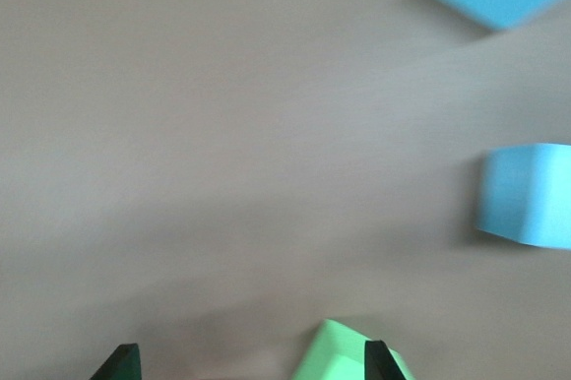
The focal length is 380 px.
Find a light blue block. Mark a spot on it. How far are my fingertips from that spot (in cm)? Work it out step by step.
Where the fingertips would meet: pixel (252, 348), depth ~ 16.4 cm
Light blue block: pixel (535, 203), depth ~ 22.3 cm
Forward = object depth - fingertip depth = 22.3 - 16.4 = 5.9 cm
Right of the fingertips ~ 16.3 cm
Down from the fingertips ~ -6.4 cm
Straight-line distance = sqrt(forward**2 + right**2 + down**2) = sqrt(5.9**2 + 16.3**2 + (-6.4)**2) = 18.5 cm
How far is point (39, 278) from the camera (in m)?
0.292
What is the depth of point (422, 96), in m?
0.273
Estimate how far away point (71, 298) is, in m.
0.293
